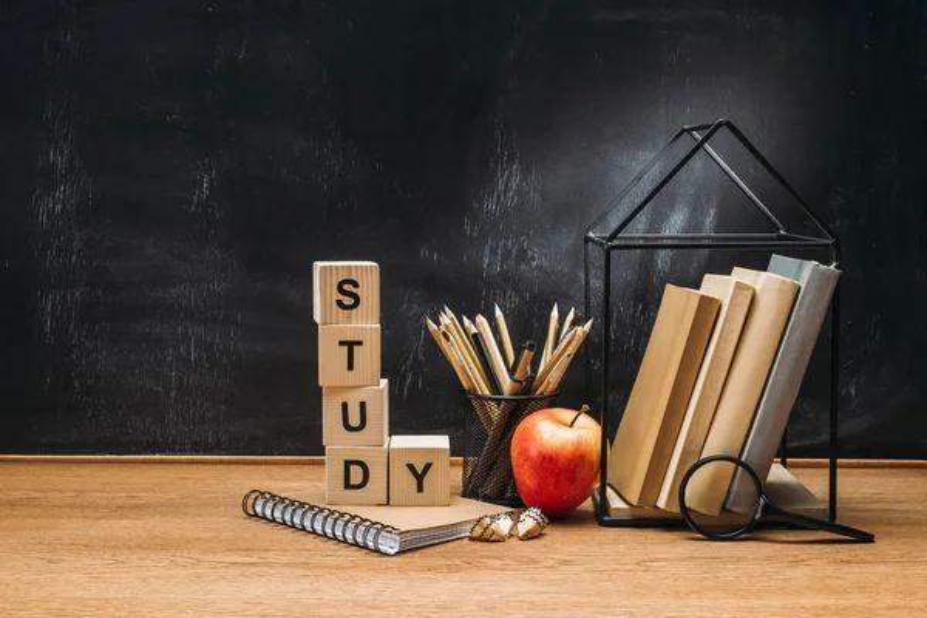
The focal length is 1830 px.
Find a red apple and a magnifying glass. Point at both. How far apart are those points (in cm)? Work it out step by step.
Red apple: at (556, 459), depth ≈ 137.5 cm
Magnifying glass: at (739, 502), depth ≈ 136.3 cm
Difference in the image plane ≈ 13.8 cm
Depth difference = 137.5 - 136.3 = 1.2 cm
Straight-line distance = √(difference in the image plane² + depth difference²) = √(13.8² + 1.2²) = 13.9 cm
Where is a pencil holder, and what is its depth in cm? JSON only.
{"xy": [495, 444], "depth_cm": 143.2}
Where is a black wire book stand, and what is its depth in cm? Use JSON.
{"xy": [624, 243], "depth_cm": 153.4}
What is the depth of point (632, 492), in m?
1.39
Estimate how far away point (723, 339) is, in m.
1.35
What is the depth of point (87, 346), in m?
1.62
